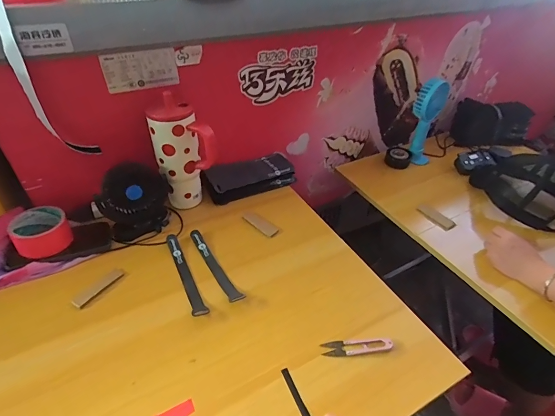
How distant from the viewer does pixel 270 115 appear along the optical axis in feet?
2.58

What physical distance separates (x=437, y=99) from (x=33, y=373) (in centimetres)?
93.9

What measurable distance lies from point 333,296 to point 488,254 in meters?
0.36

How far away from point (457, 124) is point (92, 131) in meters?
1.04

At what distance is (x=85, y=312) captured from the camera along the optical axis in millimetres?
526

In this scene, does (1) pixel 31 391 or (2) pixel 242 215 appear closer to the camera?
(1) pixel 31 391

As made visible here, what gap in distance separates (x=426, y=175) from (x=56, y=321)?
983mm

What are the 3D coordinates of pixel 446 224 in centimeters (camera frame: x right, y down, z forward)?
(38.7, 3.8, 77.8)

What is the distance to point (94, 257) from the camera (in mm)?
615

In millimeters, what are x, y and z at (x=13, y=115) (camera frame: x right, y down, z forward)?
(-443, -154, 569)

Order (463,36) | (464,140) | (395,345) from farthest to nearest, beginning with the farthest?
(464,140) → (463,36) → (395,345)

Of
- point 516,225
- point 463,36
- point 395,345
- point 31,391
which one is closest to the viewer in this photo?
point 31,391

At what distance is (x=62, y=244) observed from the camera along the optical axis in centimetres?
61.3

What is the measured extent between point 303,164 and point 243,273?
42.0 cm

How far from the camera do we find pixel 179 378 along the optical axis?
460 millimetres

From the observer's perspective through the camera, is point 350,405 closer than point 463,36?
Yes

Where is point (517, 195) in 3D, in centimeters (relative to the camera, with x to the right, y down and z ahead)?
(66.6, -3.5, 94.4)

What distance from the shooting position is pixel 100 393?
1.444 ft

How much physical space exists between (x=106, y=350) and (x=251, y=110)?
0.53 meters

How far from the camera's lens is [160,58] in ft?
1.99

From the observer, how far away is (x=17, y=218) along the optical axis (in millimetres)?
601

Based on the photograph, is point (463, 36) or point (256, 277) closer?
point (256, 277)

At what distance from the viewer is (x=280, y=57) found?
707 mm
